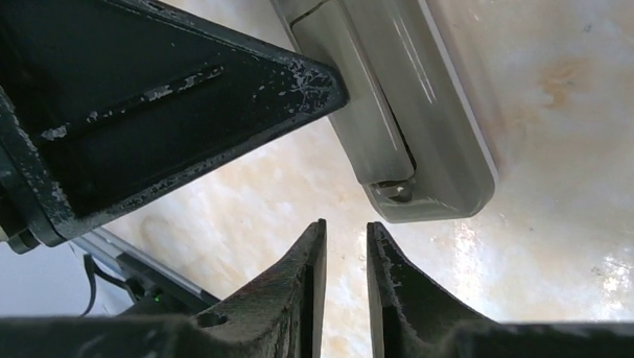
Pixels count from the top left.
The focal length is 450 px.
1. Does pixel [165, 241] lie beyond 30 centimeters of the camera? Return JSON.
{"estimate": true}
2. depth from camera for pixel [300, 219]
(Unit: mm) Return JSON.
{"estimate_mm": 235}
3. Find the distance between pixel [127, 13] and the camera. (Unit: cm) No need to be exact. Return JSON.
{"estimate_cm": 12}
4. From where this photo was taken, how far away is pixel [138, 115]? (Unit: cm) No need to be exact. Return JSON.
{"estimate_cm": 12}
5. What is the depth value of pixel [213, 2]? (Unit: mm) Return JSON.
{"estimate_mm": 195}
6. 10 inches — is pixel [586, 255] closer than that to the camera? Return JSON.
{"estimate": true}
